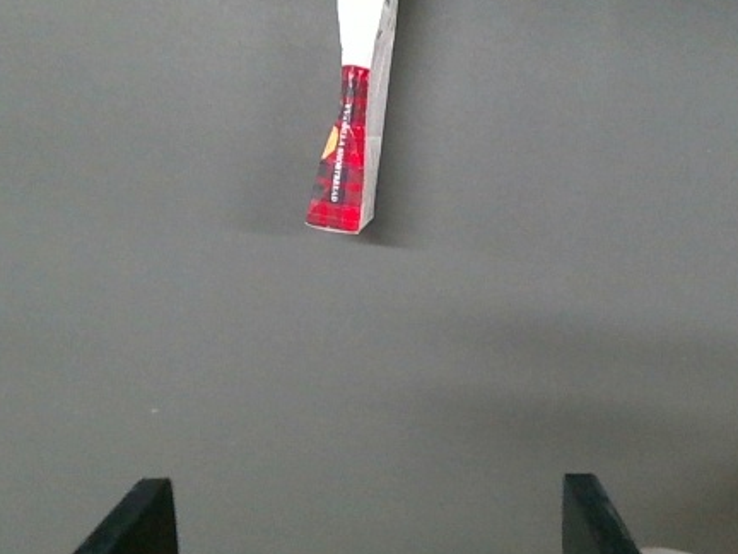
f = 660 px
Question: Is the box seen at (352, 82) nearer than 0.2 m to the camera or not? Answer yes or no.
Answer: no

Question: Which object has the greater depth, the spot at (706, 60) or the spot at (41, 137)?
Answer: Farther: the spot at (41, 137)

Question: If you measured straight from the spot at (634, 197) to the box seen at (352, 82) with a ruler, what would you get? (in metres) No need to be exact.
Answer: roughly 0.26 m

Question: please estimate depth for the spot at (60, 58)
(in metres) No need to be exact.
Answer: The depth is 0.60 m.

